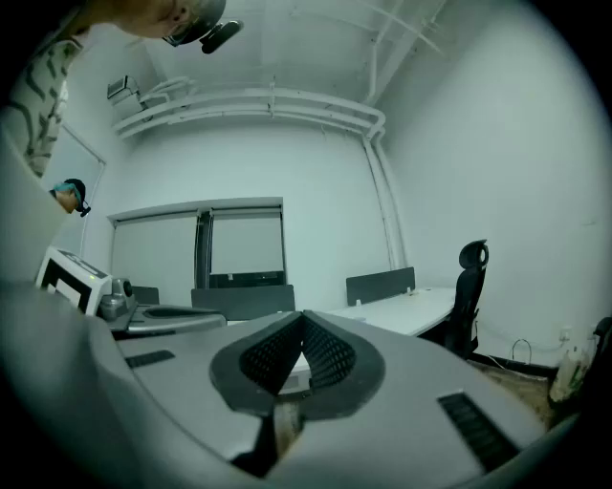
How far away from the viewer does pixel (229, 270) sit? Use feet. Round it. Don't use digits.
four feet
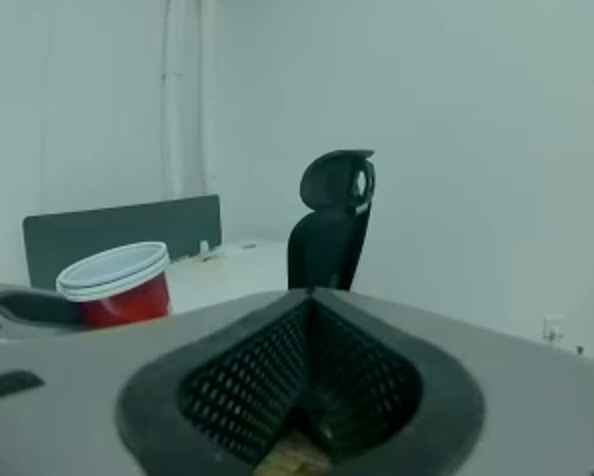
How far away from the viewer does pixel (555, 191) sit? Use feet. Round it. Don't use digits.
three feet
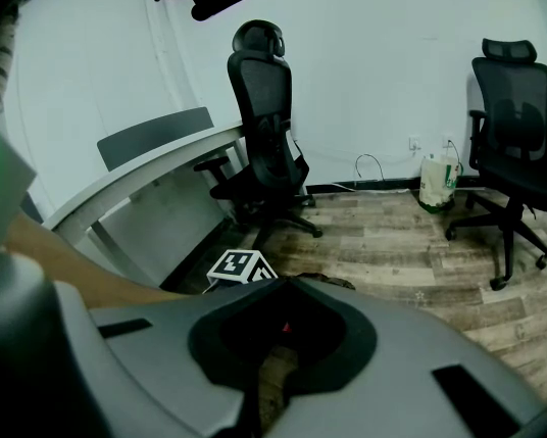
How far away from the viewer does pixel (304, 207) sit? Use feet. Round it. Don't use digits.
four feet
